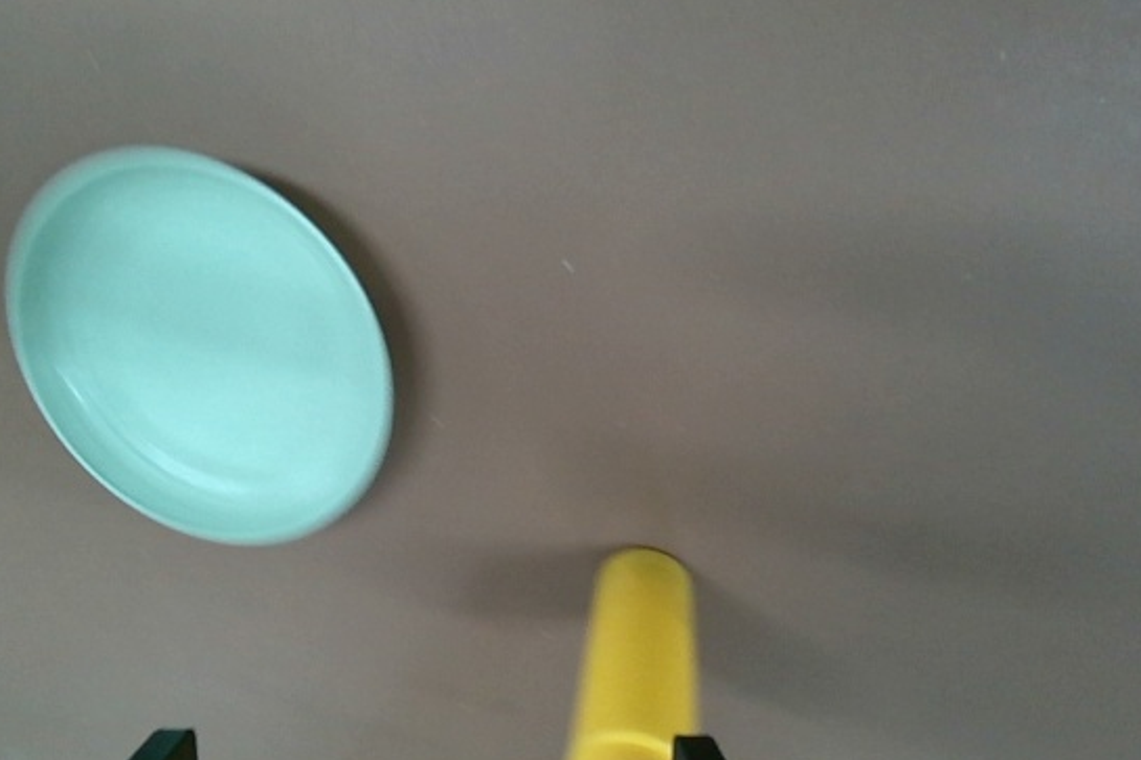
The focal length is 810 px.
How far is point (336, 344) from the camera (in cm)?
39.5
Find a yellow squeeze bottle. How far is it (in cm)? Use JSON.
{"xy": [639, 673], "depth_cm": 33.4}
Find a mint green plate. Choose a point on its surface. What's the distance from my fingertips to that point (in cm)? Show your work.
Where the fingertips would meet: at (443, 752), depth ≈ 16.4 cm
Mint green plate: at (202, 344), depth ≈ 41.0 cm
Forward = object depth - fingertip depth = 41.0 - 16.4 = 24.6 cm
Right of the fingertips ≈ -13.9 cm
Down from the fingertips ≈ -11.7 cm
Distance = √(forward² + right² + down²) = √(24.6² + (-13.9)² + (-11.7)²) = 30.6 cm
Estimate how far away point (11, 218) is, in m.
0.407
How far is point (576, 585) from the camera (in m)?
0.438
